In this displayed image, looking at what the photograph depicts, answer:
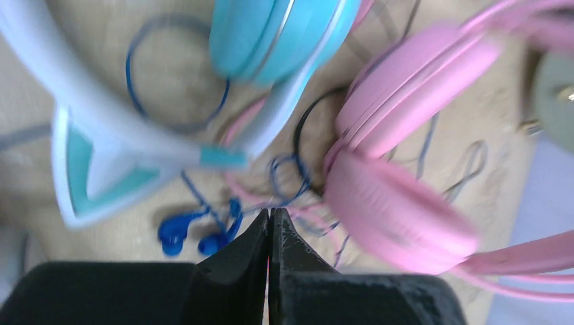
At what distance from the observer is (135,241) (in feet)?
0.545

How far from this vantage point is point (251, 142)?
142mm

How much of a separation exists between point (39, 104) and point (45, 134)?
1.3 cm

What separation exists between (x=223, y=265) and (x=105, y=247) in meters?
0.119

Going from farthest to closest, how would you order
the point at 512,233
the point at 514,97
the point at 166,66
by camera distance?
the point at 512,233 → the point at 514,97 → the point at 166,66

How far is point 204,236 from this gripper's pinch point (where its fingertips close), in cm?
6.8

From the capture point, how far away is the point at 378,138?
17.4 cm

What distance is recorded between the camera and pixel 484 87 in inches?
14.34

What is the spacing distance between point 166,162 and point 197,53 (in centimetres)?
6.8

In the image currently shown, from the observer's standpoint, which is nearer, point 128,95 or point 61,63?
point 61,63

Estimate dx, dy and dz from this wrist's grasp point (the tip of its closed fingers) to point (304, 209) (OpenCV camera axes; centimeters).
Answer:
(1.9, 1.1, 8.7)

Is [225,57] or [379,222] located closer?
[225,57]

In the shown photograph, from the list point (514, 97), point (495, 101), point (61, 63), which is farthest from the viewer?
point (514, 97)

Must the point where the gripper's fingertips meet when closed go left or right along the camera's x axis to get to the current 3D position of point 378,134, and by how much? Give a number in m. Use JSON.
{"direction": "right", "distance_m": 0.059}

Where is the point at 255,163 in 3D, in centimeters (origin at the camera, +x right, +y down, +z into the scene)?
(-2.5, -0.1, 20.0)

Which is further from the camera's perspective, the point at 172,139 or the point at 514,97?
the point at 514,97

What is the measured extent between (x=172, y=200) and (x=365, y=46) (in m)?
0.183

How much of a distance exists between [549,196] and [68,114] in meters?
0.734

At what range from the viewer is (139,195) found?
12.8cm

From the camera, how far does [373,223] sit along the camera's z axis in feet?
0.556

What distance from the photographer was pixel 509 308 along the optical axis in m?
0.617

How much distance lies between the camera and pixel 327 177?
0.676 ft

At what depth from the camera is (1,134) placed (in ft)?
0.407

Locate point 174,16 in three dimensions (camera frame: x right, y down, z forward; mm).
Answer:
(-61, -77, 150)

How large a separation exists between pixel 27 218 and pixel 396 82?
19.6cm

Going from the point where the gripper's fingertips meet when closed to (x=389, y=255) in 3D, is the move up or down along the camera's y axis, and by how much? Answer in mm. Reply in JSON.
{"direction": "down", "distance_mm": 28}

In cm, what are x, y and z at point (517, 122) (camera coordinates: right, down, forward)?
(35.8, -6.8, 45.5)
